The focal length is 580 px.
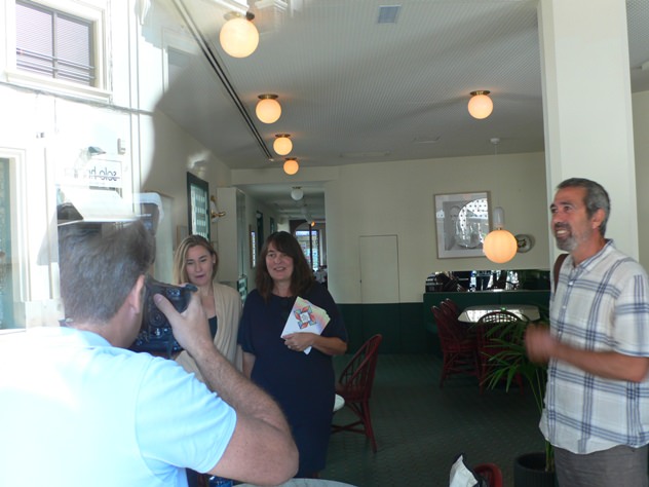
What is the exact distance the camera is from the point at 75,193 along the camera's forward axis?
2.58 m

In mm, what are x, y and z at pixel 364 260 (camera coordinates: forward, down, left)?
(9234, 272, -635)

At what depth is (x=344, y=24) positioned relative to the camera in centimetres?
368

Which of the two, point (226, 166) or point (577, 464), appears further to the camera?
point (226, 166)

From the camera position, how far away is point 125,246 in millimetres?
1126

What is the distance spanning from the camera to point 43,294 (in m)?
2.11

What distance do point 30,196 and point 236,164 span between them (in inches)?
257

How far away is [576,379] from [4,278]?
2.15 meters

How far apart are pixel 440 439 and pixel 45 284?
12.3 feet

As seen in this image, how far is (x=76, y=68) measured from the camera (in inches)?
101

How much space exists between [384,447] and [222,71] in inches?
130

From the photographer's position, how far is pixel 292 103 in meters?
5.45

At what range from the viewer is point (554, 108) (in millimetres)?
3139

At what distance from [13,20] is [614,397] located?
267 cm

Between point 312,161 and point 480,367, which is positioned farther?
point 312,161

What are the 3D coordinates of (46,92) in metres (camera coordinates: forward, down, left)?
(2.43, -0.64, 1.17)

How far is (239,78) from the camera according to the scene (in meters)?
4.66

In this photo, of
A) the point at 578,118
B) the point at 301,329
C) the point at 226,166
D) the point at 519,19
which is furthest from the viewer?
the point at 226,166

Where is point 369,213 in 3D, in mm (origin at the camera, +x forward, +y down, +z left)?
(9242, -487, -718)

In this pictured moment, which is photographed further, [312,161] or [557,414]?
[312,161]

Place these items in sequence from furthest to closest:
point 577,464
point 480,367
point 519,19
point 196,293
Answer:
point 480,367 > point 519,19 > point 577,464 > point 196,293

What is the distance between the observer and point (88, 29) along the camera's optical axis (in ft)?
8.77

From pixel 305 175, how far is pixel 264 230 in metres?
4.71
